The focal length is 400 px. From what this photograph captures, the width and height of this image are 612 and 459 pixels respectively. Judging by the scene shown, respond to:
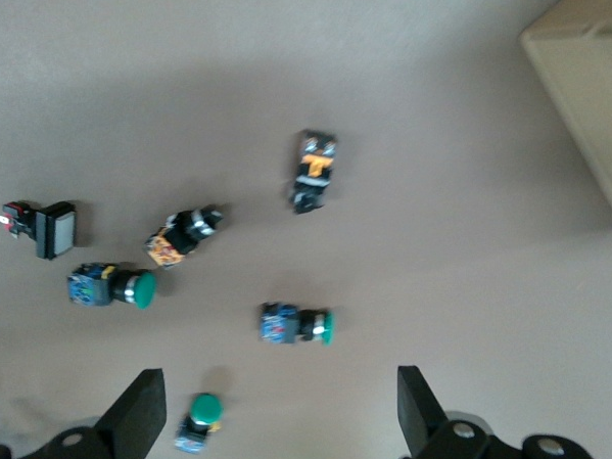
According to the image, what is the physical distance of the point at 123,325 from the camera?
45.2 cm

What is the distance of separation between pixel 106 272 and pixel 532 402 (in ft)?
1.807

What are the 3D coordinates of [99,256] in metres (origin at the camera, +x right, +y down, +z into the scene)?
(-0.218, 0.028, 0.416)

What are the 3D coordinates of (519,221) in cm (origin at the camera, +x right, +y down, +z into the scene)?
(22.5, -0.9, 41.4)

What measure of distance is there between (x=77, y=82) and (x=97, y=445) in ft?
1.123

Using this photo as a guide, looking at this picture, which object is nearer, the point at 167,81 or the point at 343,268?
the point at 167,81

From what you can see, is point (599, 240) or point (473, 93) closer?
point (473, 93)

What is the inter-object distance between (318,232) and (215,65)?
0.186 meters

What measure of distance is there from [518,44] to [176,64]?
30.2 centimetres

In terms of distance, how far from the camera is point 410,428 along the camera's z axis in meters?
0.132

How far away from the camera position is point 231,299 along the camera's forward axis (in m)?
0.442

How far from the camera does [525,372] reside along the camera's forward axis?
49.9cm

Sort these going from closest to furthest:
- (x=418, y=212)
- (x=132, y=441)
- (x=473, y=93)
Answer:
(x=132, y=441), (x=473, y=93), (x=418, y=212)

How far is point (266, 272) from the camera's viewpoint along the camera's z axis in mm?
429

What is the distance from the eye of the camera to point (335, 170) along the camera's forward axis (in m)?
0.386

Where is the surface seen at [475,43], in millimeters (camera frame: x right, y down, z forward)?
(149, -163, 344)

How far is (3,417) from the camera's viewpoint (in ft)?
1.649

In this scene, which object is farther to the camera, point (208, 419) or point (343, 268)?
point (208, 419)

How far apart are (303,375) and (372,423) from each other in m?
0.126

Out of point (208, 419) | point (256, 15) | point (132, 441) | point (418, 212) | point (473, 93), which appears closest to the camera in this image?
point (132, 441)

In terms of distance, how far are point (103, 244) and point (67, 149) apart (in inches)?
3.95

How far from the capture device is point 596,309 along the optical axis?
46.2 cm

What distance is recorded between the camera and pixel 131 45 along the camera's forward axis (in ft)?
1.105
